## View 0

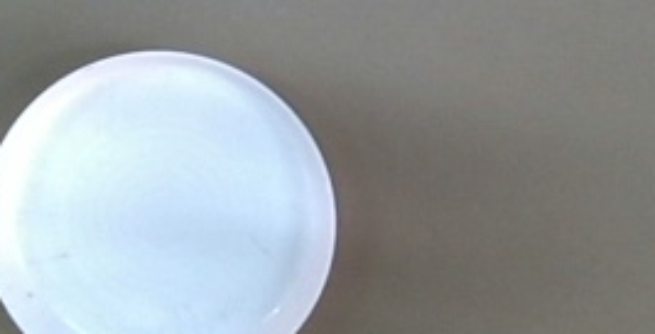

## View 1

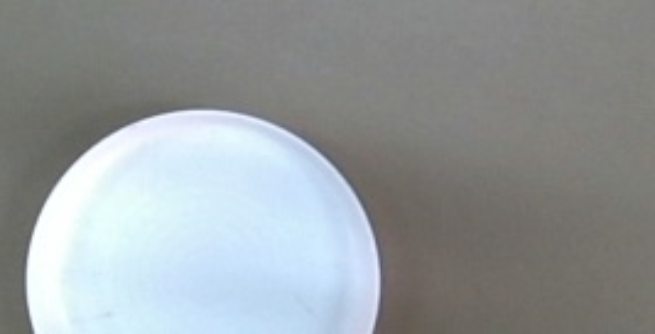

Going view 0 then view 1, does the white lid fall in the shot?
yes

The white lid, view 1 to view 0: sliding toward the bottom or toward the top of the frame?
toward the top

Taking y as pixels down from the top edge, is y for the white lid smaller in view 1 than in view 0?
no

